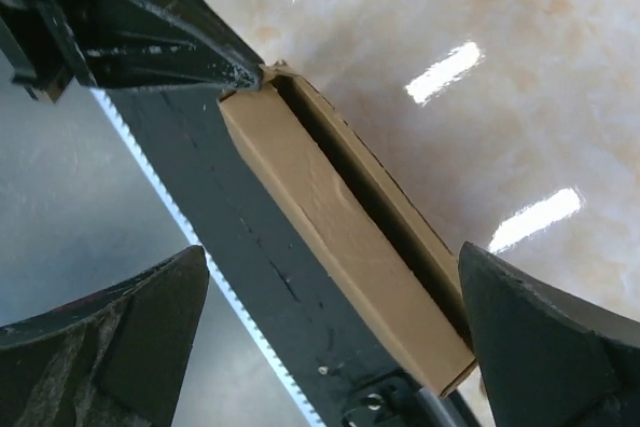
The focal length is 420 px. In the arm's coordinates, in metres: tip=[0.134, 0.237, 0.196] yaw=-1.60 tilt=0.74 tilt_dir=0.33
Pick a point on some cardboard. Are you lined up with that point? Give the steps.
Cardboard: at (358, 222)
Where the gripper would land, going straight down: (382, 206)
Error right in the picture ≈ -0.011 m
Error up in the picture ≈ -0.008 m
Picture right, in the arm's axes = (cos(yaw), sin(yaw)) = (cos(-1.60), sin(-1.60)) = (-0.029, -1.000)
Picture up, in the arm's axes = (-sin(yaw), cos(yaw)) = (1.000, -0.029)
Move = error right × picture right + error up × picture up = -0.011 × (-0.029, -1.000) + (-0.008) × (1.000, -0.029) = (-0.008, 0.011) m
Goal = tip + move = (0.134, 0.237) + (-0.008, 0.011) = (0.126, 0.248) m
Length of the move = √((-0.008)² + 0.011²) = 0.014 m
Lined up (within 0.02 m)? 0.014 < 0.02, so yes
